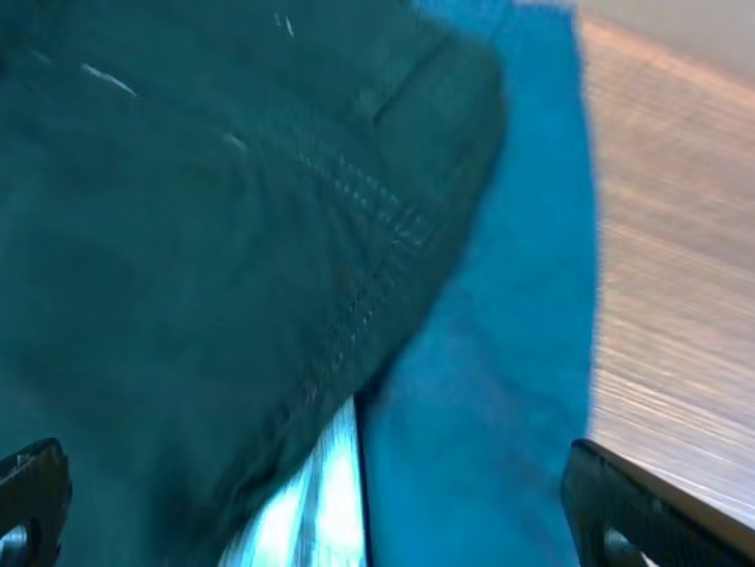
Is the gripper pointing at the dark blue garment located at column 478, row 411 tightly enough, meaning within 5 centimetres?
no

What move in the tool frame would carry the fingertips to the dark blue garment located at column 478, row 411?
right by 5.6 centimetres / down by 4.5 centimetres / forward by 6.9 centimetres

